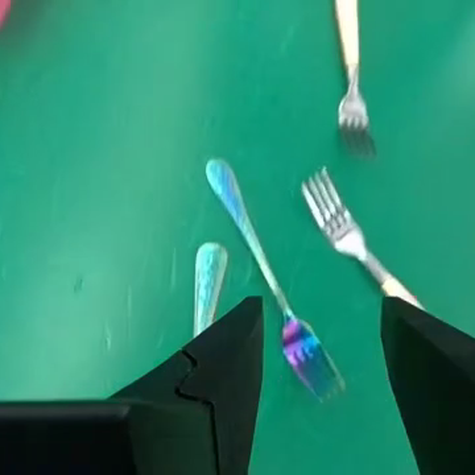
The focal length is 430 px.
Should the camera pan left to bring the tan-handled fork at pixel (339, 228) to the centre of the shot?
1) no 2) yes

1)

If a spotlight crossed the photo starting at the right edge, would it light the tan-handled fork at pixel (339, 228) after or before lighting the centre?
1) before 2) after

1)

Suppose you tipped the photo onto its side so its top edge faced right. Which of the iridescent blue fork at pixel (304, 351) or the tan-handled fork at pixel (339, 228) would sit nearer the right edge?
1) the iridescent blue fork 2) the tan-handled fork

2)

